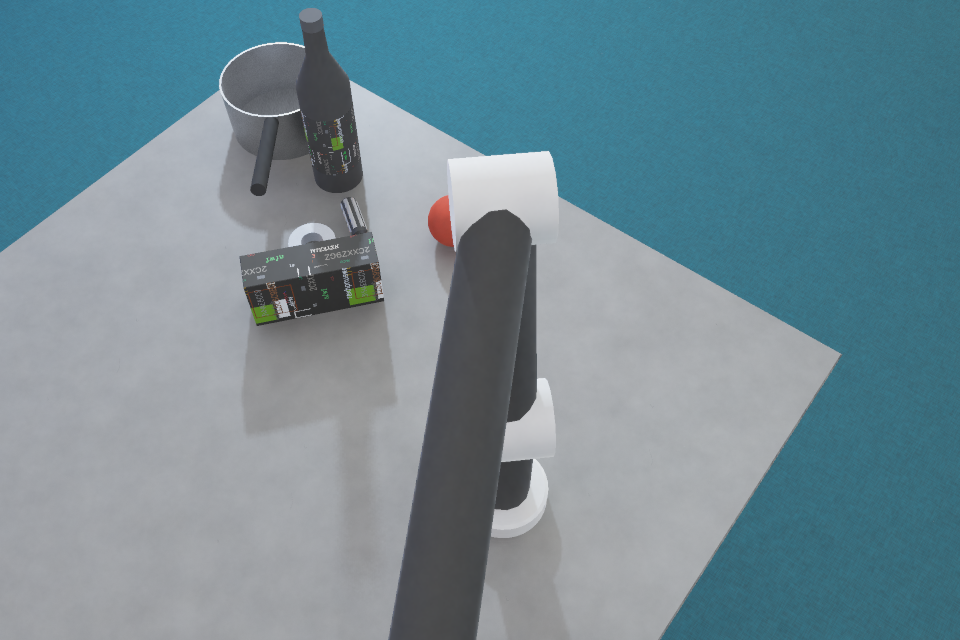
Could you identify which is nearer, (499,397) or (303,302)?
(499,397)

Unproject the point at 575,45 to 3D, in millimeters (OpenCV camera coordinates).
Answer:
(268, -769, 2584)

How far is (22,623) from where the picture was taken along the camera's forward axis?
1.057 metres

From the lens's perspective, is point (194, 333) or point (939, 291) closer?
point (194, 333)

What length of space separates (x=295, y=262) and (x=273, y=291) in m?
0.049

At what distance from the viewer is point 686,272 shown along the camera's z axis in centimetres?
134.4

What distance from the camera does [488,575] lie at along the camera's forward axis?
109.1 centimetres

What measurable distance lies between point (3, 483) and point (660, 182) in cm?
164.2

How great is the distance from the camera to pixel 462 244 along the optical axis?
796mm

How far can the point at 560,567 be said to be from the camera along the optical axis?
3.598ft

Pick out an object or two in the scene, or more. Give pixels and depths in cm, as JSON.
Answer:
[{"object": "screwdriver", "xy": [353, 216], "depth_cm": 136.9}, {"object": "bottle", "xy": [327, 111], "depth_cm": 128.9}]

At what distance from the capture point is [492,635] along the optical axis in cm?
105.2

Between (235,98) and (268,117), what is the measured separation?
147 mm

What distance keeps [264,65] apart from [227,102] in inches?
5.41

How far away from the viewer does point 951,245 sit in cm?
218.7

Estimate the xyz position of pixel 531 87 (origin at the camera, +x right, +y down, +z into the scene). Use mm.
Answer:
(139, -627, 2487)

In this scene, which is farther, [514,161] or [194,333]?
[194,333]

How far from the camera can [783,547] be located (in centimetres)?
176.8
